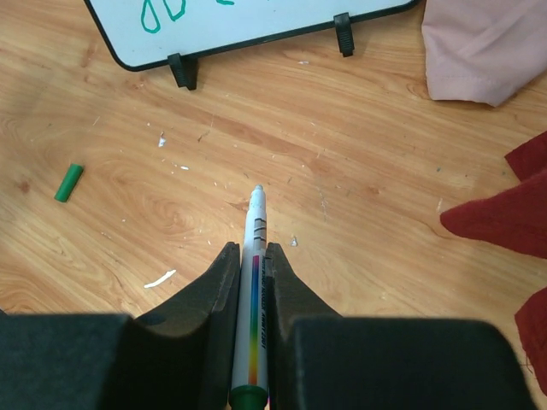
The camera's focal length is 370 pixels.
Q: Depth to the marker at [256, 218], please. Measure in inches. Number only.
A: 6.5
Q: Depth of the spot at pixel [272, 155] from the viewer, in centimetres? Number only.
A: 33.2
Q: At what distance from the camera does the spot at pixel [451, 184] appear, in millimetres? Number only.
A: 284
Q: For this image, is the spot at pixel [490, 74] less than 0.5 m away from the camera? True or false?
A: True
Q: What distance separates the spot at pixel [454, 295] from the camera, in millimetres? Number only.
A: 264
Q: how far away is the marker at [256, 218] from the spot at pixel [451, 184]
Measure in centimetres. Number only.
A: 18.9
